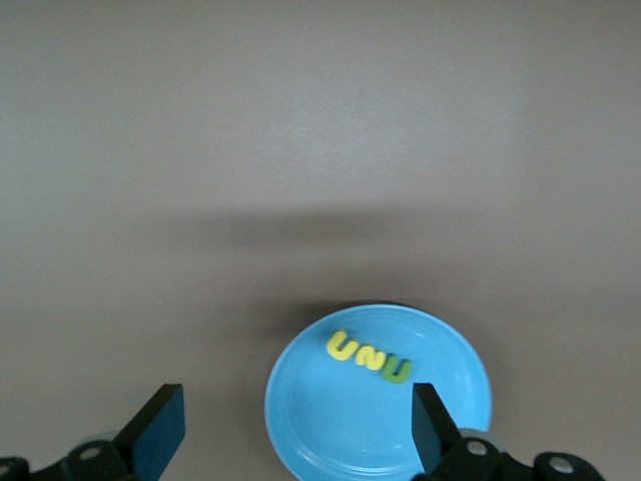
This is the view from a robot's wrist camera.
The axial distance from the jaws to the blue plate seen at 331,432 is 18.7 centimeters.
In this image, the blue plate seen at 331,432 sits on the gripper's right.
